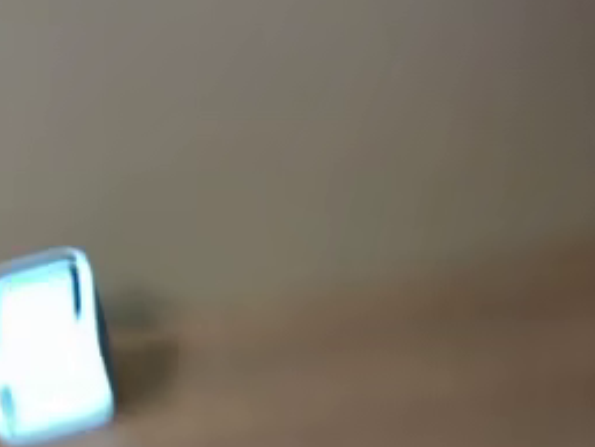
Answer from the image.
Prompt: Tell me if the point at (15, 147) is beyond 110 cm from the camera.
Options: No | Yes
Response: No

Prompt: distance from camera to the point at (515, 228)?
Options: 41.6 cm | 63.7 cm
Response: 63.7 cm

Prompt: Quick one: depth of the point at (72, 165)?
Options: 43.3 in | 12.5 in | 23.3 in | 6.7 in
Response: 23.3 in

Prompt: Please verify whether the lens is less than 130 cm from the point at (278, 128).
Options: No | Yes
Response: Yes

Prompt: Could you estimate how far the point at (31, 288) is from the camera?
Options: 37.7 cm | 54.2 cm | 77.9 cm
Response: 54.2 cm

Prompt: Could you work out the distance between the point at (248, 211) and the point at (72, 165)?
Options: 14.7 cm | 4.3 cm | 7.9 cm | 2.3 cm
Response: 14.7 cm

